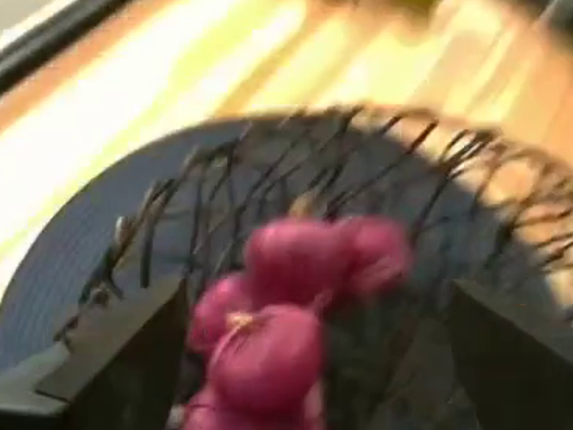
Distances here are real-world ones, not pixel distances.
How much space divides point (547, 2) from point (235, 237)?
1.407ft

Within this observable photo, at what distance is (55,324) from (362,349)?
7.12 inches

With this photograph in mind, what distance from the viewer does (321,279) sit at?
0.858ft

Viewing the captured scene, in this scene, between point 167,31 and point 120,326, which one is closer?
point 120,326

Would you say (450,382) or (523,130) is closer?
(450,382)

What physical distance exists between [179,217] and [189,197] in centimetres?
1.6

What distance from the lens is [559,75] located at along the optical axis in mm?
482

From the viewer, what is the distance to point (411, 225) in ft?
1.193

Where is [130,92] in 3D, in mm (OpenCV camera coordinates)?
(-119, -93, 381)

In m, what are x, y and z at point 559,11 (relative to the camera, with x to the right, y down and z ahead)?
(0.273, -0.204, 0.504)

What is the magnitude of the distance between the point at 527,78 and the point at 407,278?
25.9cm

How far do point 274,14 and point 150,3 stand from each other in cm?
10.8

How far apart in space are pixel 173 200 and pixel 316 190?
3.95 inches

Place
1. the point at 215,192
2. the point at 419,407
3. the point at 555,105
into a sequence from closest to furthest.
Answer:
the point at 419,407
the point at 215,192
the point at 555,105

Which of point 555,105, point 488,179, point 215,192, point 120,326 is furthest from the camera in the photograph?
point 555,105

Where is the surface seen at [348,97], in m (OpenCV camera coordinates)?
(0.051, -0.098, 0.419)

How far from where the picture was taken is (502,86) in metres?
0.461

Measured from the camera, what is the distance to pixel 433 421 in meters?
0.297

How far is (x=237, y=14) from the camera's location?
17.39 inches

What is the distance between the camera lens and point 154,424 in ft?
0.282

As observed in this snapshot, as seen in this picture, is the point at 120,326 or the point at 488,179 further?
the point at 488,179

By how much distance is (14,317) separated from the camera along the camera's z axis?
28.5 cm

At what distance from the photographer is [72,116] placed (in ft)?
1.188
